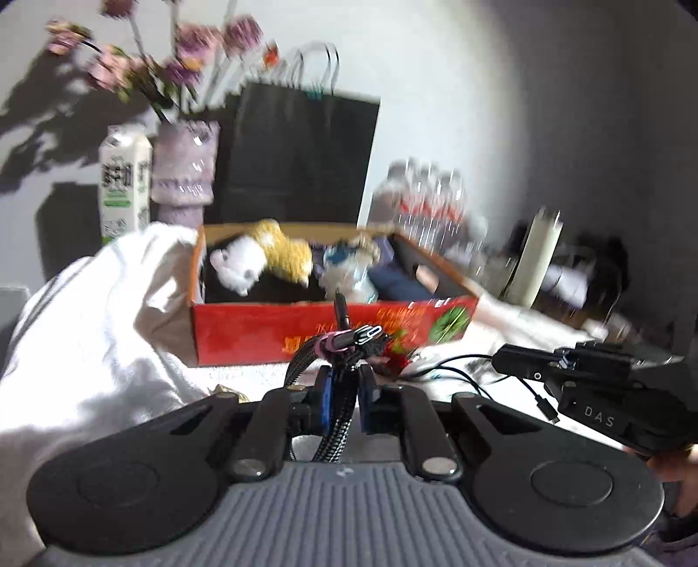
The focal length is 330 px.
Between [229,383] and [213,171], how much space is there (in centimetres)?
39.0

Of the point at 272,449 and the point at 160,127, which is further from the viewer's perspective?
the point at 160,127

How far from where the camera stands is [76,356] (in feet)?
0.754

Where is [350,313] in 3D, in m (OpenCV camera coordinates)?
(0.004, 0.019, 0.309)

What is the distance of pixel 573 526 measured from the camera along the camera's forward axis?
0.035 m

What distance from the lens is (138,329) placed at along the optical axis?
28.7 cm

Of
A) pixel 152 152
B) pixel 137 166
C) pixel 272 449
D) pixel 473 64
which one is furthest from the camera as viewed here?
pixel 473 64

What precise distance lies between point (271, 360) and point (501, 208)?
773 millimetres

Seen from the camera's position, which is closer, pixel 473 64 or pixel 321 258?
pixel 321 258

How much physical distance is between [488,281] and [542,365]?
32.8 centimetres

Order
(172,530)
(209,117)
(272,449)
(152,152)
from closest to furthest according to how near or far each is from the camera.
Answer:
(172,530) < (272,449) < (152,152) < (209,117)

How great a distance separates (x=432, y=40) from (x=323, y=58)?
10.24 inches

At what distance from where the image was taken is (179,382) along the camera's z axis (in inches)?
10.07

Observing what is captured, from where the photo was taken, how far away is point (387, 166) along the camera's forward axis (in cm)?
68.3

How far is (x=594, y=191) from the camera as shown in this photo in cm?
89.6

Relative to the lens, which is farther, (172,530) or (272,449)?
(272,449)

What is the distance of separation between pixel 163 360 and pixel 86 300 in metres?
0.113

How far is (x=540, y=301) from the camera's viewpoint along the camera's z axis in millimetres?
651

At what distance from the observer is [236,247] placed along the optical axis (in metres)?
0.386

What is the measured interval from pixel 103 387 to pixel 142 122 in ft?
1.728

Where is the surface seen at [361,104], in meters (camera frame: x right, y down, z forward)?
(0.026, -0.330, 0.506)

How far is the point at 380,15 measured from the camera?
1.641ft

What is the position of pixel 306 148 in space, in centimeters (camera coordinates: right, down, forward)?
(-7.0, -25.0, 52.5)
